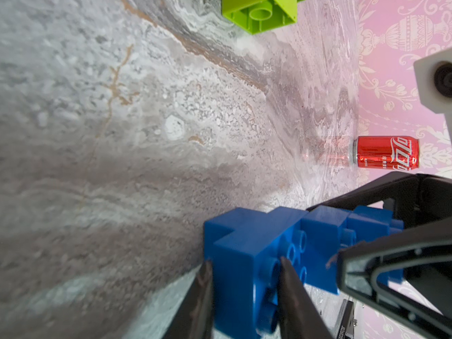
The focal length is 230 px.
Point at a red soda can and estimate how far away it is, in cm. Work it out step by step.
Location: (386, 152)
Edge pixels: (384, 169), (386, 136)
Span in the image = √((386 - 384)² + (169 - 136)²) = 33 px
Real span ≈ 6.3 cm
Depth = focal length × real span / span in the image = 230 × 6.3 / 33 = 43.9 cm
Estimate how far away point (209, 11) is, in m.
0.119
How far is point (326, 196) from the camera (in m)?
0.318
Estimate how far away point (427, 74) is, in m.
0.136
